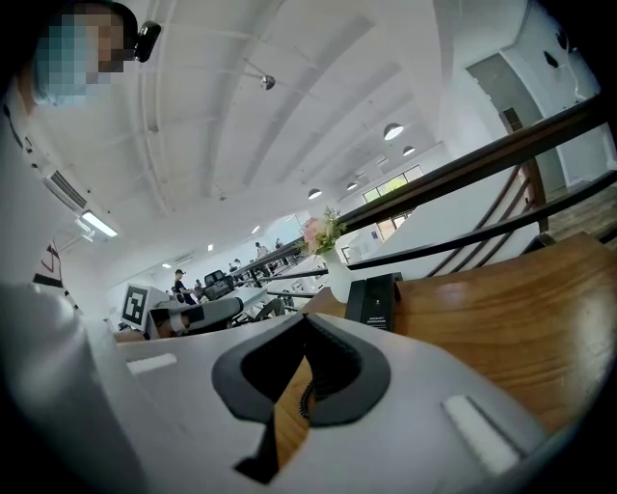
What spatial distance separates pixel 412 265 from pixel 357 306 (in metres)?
1.660

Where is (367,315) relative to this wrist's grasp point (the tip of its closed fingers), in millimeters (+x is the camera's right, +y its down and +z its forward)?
(181, 140, 247)

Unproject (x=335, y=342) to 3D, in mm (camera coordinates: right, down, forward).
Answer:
(18, 55, 71)

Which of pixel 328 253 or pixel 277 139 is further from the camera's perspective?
pixel 277 139

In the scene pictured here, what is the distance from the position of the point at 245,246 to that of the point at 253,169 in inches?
116.87

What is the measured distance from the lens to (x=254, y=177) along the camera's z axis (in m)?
4.947

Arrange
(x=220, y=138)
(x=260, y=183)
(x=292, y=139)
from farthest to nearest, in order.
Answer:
1. (x=260, y=183)
2. (x=292, y=139)
3. (x=220, y=138)

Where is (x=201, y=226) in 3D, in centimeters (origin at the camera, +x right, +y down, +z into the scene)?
(-378.6, -65.4, 477.9)

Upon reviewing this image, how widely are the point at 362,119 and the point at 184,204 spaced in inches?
261.71

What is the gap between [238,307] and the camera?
0.187 meters

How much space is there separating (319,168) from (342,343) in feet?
21.387

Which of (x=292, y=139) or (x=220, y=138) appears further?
(x=292, y=139)

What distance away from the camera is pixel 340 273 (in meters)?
0.508

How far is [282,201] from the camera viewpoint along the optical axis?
600.7cm

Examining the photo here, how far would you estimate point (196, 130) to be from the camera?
228.2cm

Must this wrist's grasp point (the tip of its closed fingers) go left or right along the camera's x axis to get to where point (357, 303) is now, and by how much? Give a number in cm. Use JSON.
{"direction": "right", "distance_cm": 16.1}

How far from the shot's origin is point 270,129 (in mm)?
3347

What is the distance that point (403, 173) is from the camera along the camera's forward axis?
5.177m

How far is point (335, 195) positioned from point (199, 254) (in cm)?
648.8

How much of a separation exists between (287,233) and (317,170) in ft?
9.878

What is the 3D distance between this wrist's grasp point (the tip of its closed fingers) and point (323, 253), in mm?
417

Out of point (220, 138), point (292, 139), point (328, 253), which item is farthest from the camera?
point (292, 139)

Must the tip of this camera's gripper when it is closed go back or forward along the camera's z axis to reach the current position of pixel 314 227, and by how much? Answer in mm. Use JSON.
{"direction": "forward", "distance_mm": 409}

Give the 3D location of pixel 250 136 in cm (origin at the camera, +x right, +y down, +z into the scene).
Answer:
(-143.6, -289.1, 327.7)

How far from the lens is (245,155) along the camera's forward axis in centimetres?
386.0

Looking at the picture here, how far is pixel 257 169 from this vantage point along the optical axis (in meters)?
4.641
